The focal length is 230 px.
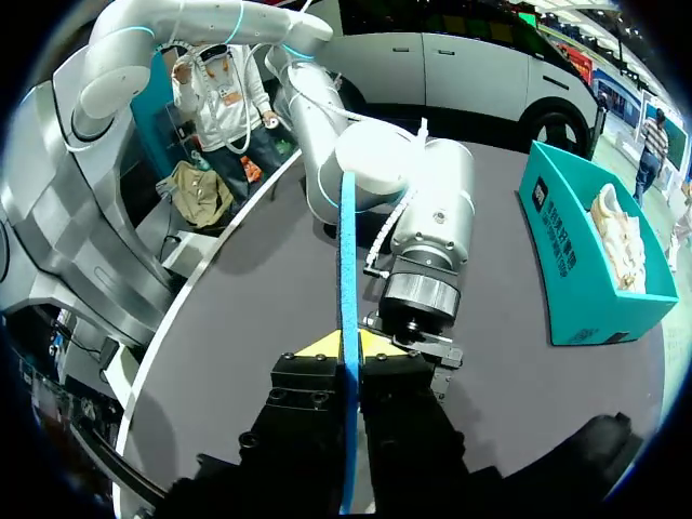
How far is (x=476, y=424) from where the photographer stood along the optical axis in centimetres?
17.6

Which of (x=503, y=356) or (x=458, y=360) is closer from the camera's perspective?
(x=458, y=360)

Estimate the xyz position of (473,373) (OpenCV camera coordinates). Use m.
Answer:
(0.149, 0.152, 0.221)

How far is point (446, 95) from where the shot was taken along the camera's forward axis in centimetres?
175.8

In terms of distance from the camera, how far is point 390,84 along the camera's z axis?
6.105ft

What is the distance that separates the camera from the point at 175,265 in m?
0.760

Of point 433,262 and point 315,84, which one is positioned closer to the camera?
point 433,262

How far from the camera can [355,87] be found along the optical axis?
6.475 feet

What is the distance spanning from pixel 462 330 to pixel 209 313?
39.6cm

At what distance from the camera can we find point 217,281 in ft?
1.230

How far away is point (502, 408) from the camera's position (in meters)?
0.180

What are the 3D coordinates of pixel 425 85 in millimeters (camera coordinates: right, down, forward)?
(731, -1606, 1756)

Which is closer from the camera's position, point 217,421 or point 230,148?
point 217,421

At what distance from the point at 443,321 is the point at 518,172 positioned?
1.888 ft

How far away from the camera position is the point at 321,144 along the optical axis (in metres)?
0.328

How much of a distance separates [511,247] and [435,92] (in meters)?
2.180

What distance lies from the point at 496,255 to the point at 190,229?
1.297m
